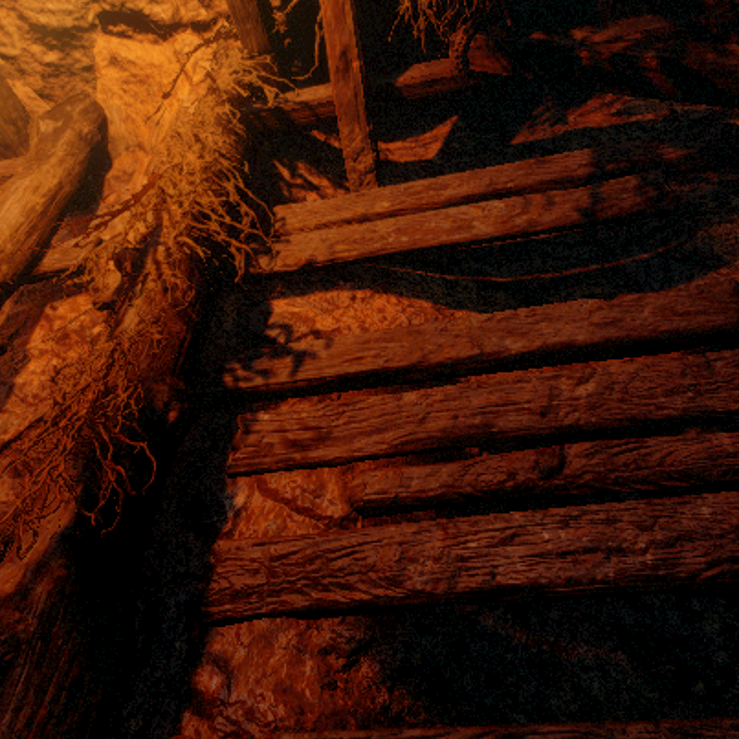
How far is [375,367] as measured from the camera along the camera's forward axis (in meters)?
2.15

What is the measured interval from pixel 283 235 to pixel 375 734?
2141mm

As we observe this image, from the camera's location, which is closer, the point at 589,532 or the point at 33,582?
the point at 33,582

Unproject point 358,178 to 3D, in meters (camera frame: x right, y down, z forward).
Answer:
(-0.06, -0.99, 3.01)

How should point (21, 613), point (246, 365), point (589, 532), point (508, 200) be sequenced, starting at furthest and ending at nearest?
point (508, 200) → point (246, 365) → point (589, 532) → point (21, 613)

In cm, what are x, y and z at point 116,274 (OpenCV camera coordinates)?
(-125, -48, 292)

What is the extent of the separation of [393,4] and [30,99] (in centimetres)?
237

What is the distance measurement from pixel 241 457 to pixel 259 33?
2.31 m

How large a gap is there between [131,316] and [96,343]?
0.19 metres

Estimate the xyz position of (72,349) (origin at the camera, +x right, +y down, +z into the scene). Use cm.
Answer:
(-146, -10, 291)

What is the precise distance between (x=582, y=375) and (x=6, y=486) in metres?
2.41

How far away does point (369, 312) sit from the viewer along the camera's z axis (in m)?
2.54

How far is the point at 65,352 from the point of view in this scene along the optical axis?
114 inches

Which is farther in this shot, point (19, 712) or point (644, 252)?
point (644, 252)

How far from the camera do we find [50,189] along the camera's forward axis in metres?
3.19

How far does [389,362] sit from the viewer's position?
2151 mm

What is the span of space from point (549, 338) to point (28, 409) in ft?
7.73

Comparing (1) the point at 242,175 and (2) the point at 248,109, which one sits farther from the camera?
(2) the point at 248,109

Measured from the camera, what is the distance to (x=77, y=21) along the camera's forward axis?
348cm

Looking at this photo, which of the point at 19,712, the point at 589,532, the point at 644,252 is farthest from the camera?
the point at 644,252

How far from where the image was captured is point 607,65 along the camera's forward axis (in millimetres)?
2430

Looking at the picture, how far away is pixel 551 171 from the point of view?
2673 millimetres

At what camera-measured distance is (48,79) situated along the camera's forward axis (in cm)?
370
